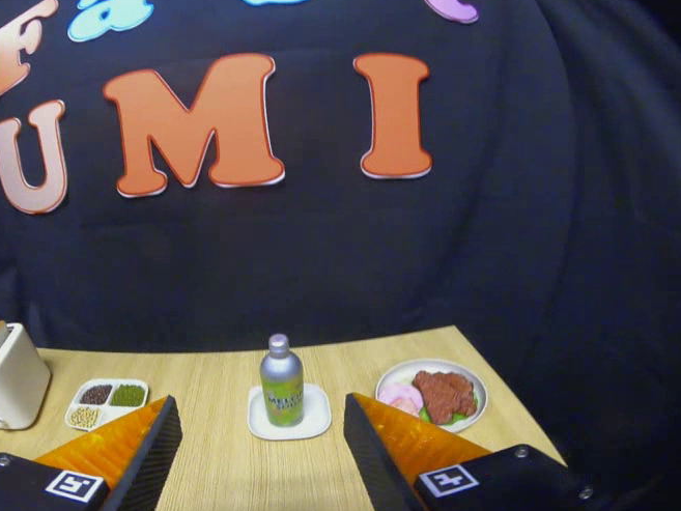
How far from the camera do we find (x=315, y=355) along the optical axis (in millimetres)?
666

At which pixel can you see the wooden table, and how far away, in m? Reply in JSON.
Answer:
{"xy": [222, 499], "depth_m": 0.316}

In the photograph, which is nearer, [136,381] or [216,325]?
[136,381]

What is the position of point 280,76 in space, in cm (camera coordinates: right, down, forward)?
(-9.1, -38.4, 54.5)

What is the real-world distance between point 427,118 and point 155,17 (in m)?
0.602

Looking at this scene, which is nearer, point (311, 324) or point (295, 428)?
point (295, 428)

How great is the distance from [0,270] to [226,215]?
726mm

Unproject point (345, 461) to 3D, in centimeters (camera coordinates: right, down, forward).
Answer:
(2.7, 33.2, 40.1)

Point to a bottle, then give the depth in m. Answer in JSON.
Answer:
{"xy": [281, 381], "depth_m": 0.421}

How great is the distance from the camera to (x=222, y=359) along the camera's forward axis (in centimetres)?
64.5

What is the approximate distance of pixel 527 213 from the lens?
75.7 centimetres

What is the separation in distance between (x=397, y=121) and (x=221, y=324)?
642 millimetres

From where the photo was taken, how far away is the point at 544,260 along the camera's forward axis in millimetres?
828

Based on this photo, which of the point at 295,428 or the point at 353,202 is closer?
the point at 295,428

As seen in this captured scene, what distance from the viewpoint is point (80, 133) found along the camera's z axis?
508 mm

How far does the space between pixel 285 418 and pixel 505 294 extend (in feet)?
2.219

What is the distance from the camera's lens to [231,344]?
30.46 inches

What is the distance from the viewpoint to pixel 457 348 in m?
0.670

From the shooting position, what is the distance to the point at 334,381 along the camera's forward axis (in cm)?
58.2
